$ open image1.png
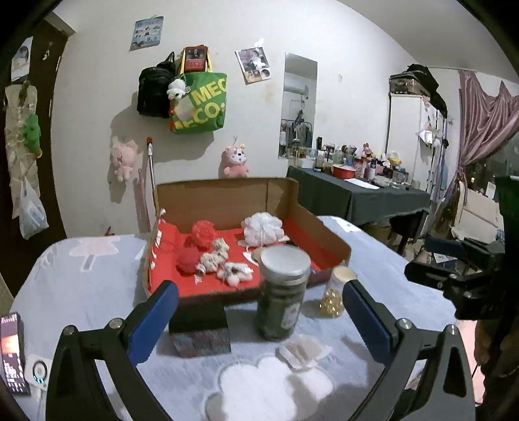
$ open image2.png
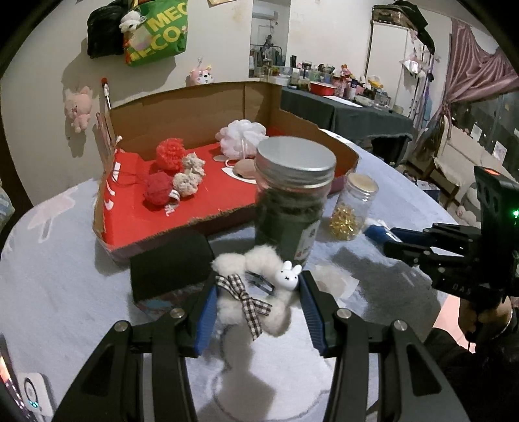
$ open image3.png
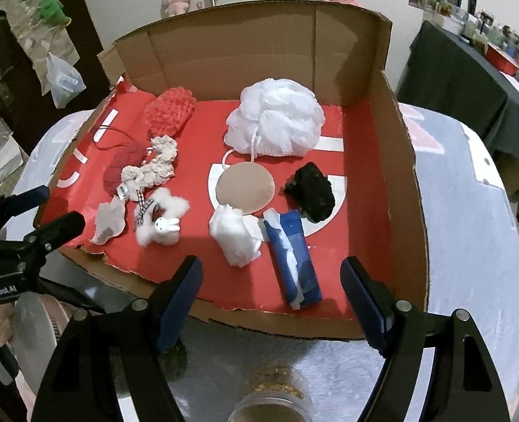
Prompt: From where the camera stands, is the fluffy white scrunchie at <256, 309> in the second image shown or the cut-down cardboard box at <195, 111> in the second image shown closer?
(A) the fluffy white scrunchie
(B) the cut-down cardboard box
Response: A

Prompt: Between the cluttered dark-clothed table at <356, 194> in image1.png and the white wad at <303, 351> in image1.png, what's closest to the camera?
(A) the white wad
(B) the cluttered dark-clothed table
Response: A

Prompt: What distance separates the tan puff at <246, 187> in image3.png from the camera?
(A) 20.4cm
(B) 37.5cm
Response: A

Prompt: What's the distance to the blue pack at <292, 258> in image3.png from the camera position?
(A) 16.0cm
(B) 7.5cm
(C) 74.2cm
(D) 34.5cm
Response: A

